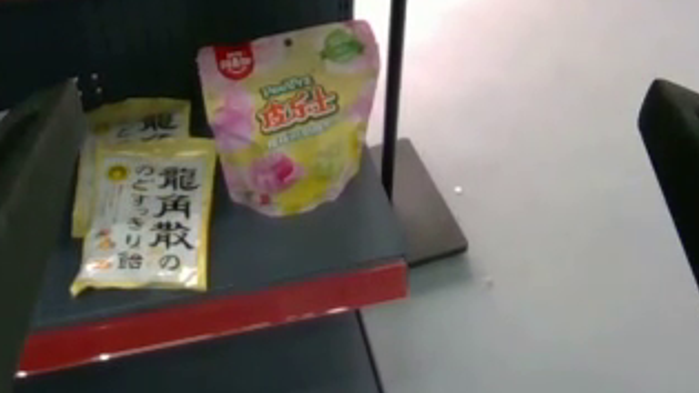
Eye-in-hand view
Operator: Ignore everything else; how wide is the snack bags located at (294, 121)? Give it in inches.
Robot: around 6.2in
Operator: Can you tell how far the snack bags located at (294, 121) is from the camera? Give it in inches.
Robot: around 28.2in
